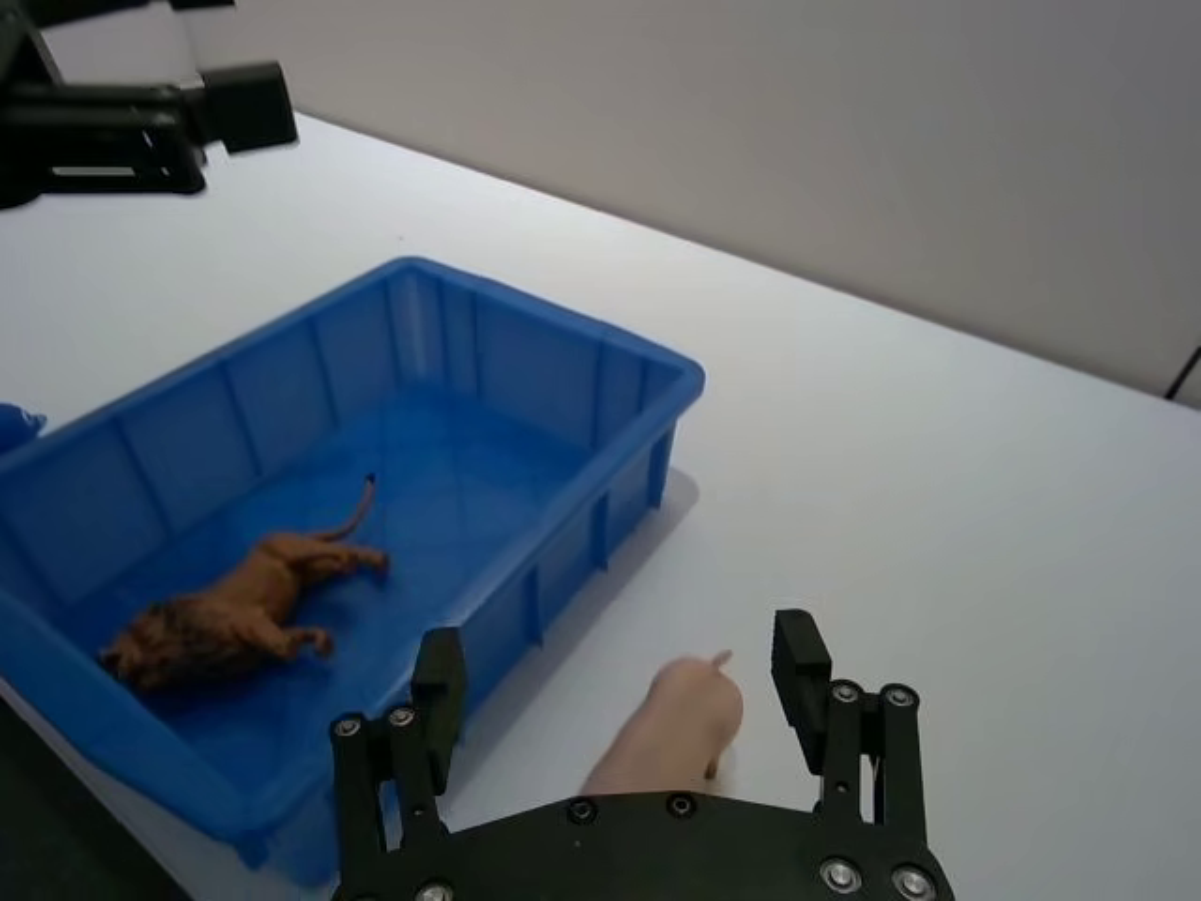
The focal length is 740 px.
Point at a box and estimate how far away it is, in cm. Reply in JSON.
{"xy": [563, 320], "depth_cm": 34.8}
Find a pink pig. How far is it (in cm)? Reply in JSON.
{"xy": [670, 733], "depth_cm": 22.0}
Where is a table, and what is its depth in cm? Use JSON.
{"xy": [937, 487], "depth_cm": 38.1}
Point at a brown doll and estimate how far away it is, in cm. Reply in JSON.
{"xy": [226, 620], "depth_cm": 25.2}
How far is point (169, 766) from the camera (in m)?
0.18
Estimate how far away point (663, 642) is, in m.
0.30
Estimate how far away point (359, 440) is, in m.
0.38
